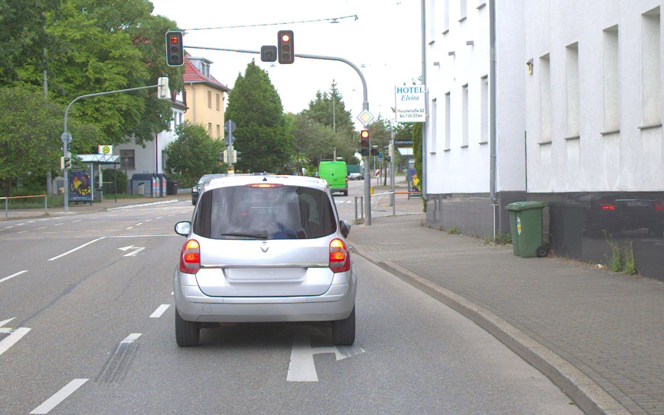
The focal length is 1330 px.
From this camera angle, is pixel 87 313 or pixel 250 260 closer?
pixel 250 260

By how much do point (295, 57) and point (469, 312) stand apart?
26932 mm

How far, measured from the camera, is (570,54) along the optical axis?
21.7 metres

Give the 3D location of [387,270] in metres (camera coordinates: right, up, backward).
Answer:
(0.96, -1.07, -22.77)

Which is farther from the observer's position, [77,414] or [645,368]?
[645,368]

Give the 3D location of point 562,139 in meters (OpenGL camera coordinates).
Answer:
(3.98, 1.17, -23.06)

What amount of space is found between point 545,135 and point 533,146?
3582 mm

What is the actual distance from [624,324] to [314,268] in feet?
11.2

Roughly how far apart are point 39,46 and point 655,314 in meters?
32.2

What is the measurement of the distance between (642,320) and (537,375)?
306 cm

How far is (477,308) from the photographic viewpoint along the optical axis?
14.9 metres

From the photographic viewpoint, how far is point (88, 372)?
10790 millimetres

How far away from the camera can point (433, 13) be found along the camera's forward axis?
1434 inches

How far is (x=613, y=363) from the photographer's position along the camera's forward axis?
10.4 metres

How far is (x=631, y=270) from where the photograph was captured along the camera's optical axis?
1853 cm

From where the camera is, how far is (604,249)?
772 inches

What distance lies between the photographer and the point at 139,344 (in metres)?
12.5

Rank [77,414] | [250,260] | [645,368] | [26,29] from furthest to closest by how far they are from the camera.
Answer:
[26,29], [250,260], [645,368], [77,414]

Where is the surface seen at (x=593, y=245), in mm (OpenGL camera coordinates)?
(4026, -575, -20542)

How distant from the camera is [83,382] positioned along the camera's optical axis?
33.3 feet

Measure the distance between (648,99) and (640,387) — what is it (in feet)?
29.4

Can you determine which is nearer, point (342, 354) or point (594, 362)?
point (594, 362)

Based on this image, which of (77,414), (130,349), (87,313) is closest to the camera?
(77,414)
